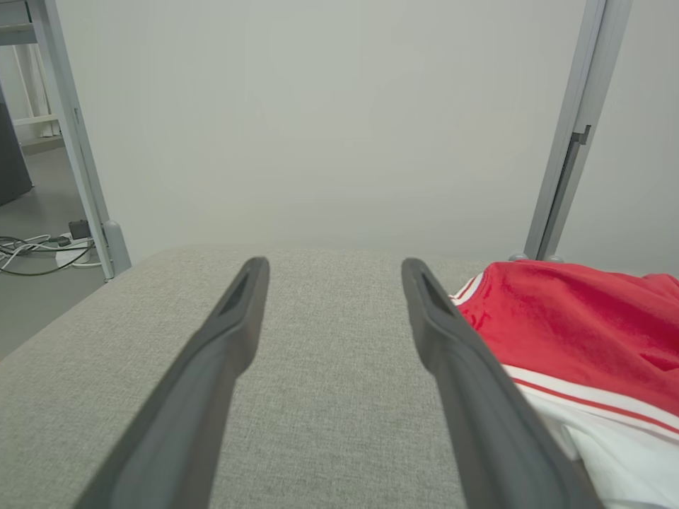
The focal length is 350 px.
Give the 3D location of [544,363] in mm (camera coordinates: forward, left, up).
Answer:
(249, -150, -80)

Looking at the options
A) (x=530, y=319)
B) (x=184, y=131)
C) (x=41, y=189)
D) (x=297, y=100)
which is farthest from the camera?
(x=41, y=189)

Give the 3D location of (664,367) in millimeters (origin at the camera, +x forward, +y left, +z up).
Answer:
(236, -232, -81)

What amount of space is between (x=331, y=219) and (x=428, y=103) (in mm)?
299

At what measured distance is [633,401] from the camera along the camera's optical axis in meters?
0.215

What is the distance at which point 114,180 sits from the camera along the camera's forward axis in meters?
0.801

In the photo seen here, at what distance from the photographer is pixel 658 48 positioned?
50.9 cm

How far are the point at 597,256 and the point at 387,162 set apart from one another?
1.534 ft

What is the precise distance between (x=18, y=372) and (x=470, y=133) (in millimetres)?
686

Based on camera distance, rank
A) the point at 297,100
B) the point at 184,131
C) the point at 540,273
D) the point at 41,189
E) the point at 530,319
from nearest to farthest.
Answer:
the point at 530,319 → the point at 540,273 → the point at 297,100 → the point at 184,131 → the point at 41,189

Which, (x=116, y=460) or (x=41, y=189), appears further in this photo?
(x=41, y=189)

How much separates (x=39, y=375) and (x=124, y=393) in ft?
0.285

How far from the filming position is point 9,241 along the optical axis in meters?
1.257

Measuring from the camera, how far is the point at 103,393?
0.250 m

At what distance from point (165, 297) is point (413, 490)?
0.969 feet

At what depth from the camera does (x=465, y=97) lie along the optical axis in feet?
1.948

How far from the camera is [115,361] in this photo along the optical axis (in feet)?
0.912

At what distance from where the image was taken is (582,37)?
0.524m

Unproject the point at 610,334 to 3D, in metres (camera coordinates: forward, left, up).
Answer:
(0.253, -0.203, -0.061)

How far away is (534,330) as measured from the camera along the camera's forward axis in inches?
10.98

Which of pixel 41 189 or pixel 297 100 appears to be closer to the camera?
pixel 297 100

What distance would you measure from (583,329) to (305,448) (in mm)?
224
